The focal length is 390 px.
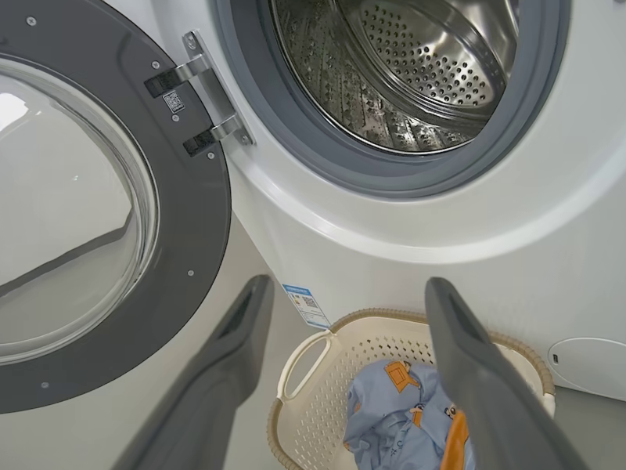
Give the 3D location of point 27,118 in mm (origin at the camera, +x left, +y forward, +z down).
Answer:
(268, 365, -109)

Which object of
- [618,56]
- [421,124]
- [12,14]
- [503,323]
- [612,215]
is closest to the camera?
[618,56]

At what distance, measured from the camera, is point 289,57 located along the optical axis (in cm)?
43.4

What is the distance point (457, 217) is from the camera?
377mm

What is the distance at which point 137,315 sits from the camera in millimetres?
465

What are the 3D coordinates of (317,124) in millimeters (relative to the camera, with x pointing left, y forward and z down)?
(-5, 445, -130)

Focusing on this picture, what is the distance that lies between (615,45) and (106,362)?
566 mm

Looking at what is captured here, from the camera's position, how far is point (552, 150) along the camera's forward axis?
279 millimetres

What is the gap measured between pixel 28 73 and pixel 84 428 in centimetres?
67.4

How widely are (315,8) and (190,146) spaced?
0.967 feet

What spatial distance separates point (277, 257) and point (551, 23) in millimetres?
462

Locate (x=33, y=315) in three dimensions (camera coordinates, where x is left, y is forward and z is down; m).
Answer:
(0.308, 0.434, 0.088)

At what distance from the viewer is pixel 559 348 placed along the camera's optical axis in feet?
1.268

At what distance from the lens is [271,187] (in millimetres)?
497

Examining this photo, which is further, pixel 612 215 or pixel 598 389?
pixel 598 389

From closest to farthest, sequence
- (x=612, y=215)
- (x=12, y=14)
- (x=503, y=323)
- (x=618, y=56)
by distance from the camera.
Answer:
(x=618, y=56) → (x=612, y=215) → (x=12, y=14) → (x=503, y=323)

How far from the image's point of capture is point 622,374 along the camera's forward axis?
359 millimetres

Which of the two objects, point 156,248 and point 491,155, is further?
point 156,248

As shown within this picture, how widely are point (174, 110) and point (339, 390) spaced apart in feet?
1.297

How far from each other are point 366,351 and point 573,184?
33.6 centimetres

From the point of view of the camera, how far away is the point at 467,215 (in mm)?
367

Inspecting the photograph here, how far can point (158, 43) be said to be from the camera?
1.374 feet

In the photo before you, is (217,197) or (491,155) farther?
(217,197)
